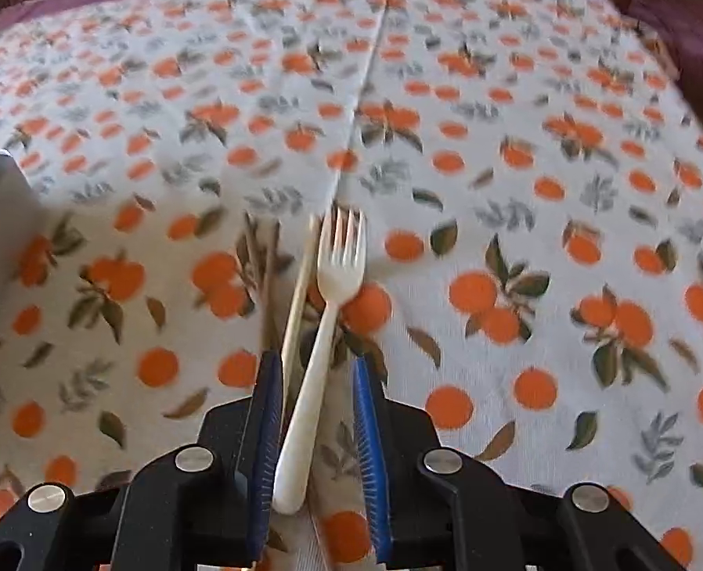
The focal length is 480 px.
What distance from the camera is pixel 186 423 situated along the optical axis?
0.666 ft

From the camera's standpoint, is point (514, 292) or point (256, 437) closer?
point (256, 437)

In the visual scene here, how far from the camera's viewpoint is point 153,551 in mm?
55

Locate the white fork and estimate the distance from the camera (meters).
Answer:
(333, 302), 0.235 meters

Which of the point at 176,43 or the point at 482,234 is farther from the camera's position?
the point at 176,43

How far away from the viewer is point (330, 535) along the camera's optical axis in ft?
0.56

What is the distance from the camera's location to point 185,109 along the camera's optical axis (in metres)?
0.36

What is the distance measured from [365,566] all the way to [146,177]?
0.911ft

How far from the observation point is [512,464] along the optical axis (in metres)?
0.18

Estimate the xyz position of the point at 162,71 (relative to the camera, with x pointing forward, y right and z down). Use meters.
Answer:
(0.407, -0.181, -0.206)

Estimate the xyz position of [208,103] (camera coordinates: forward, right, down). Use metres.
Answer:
(0.362, -0.116, -0.148)

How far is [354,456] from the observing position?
0.632 feet

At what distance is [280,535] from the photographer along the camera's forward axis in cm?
17.2

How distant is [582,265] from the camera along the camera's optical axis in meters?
0.24

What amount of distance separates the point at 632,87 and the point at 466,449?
0.36 metres

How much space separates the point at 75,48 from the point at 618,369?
651 millimetres

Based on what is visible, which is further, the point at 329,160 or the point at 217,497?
the point at 329,160

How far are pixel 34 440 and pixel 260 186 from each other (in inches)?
7.91
